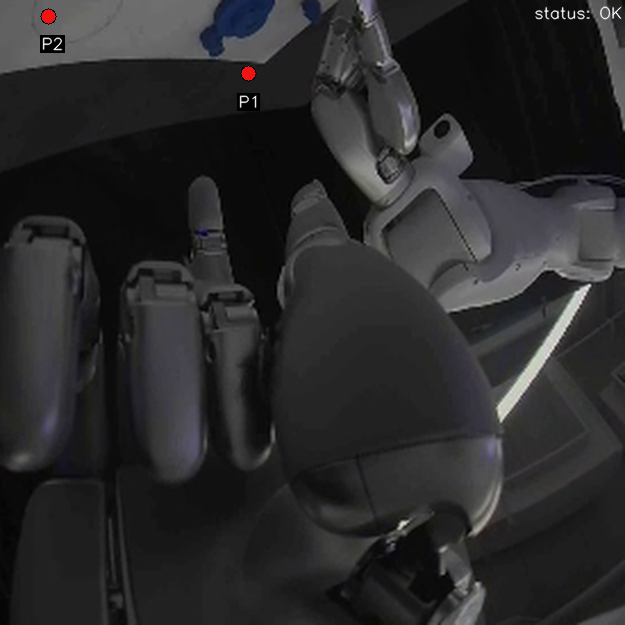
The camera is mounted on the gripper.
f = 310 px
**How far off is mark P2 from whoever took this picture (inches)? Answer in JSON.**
{"result_in": 3.9}

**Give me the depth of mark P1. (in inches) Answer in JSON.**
{"result_in": 15.1}

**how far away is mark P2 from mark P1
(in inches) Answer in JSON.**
{"result_in": 12.9}

